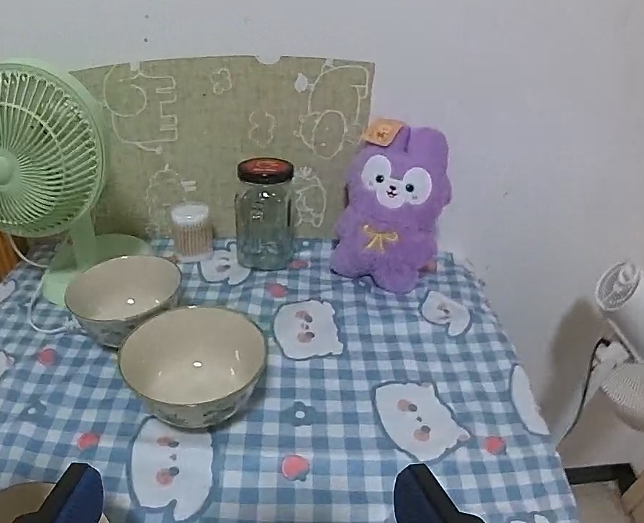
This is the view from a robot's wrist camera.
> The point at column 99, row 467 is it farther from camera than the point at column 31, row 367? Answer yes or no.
no
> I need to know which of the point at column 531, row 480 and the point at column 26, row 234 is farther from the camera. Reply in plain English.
The point at column 26, row 234 is deeper.
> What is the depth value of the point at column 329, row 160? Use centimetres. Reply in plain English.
I'd estimate 63.0 cm.
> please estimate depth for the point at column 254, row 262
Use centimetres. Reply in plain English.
Looks like 59.4 cm.
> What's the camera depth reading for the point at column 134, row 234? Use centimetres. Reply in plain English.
That's 66.3 cm.
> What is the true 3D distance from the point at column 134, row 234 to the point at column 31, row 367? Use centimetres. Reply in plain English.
approx 31.0 cm
